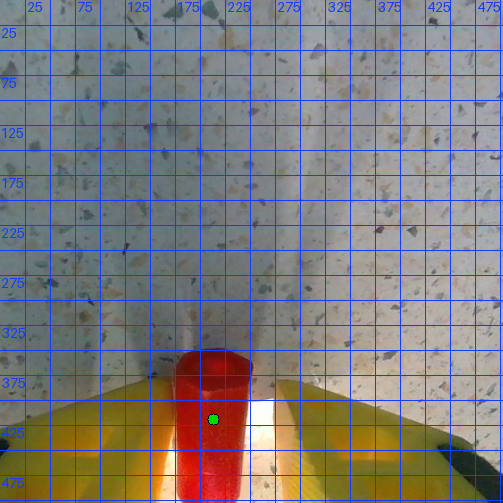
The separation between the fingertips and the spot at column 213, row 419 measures 1.5 cm.
